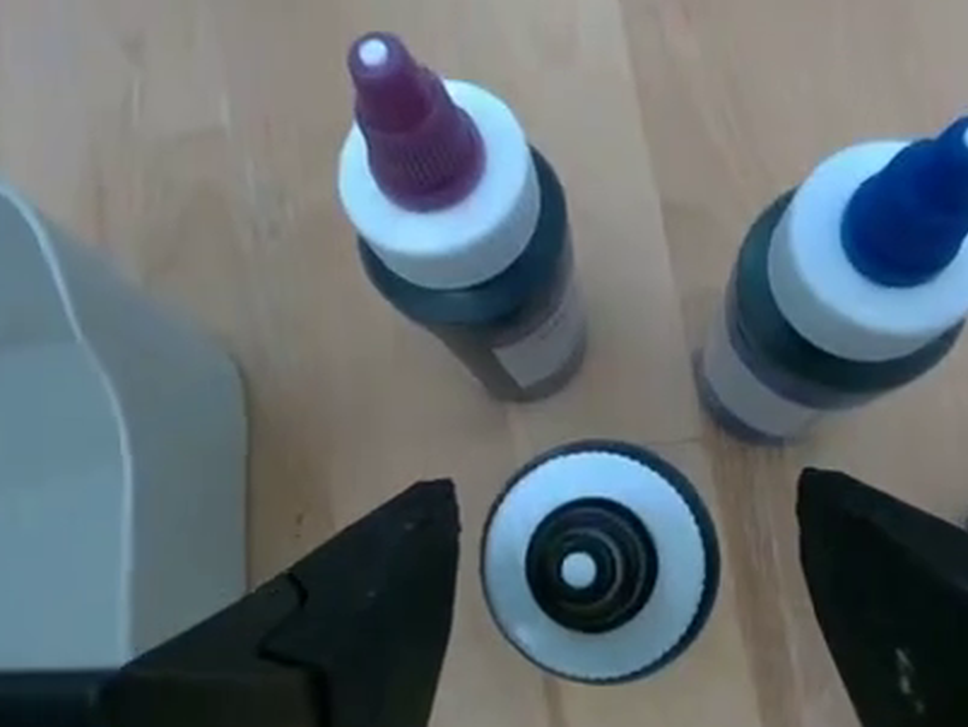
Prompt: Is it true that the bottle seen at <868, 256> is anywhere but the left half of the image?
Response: Yes

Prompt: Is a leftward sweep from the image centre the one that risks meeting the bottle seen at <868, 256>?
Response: No

